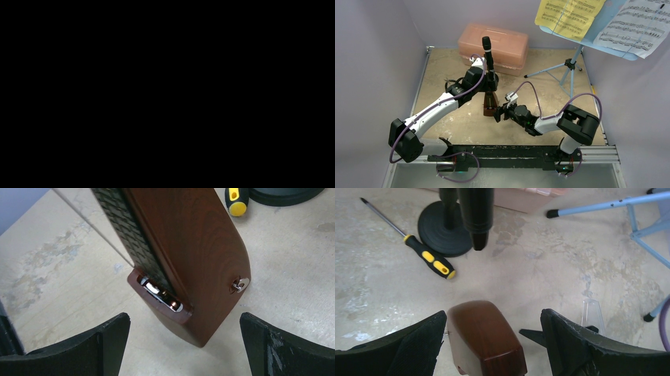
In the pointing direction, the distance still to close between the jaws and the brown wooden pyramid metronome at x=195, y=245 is 2.4 cm.
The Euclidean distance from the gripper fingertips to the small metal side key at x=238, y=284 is 7.2 cm.
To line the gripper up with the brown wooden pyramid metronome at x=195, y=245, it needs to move 0.7 cm to the right.
